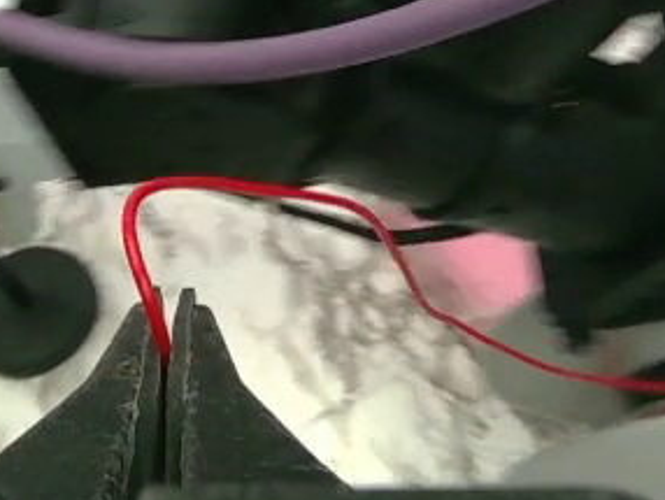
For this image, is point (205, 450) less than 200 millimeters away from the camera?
Yes.

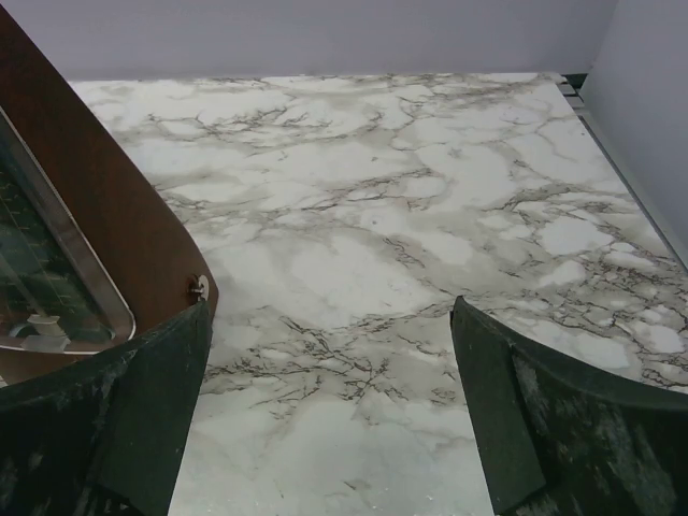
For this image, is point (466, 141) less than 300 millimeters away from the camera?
No.

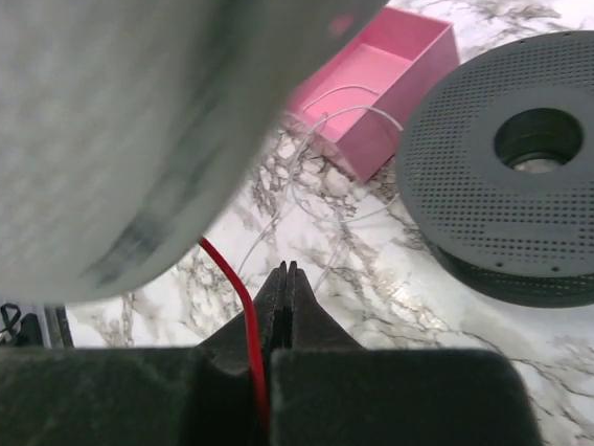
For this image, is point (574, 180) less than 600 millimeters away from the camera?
Yes.

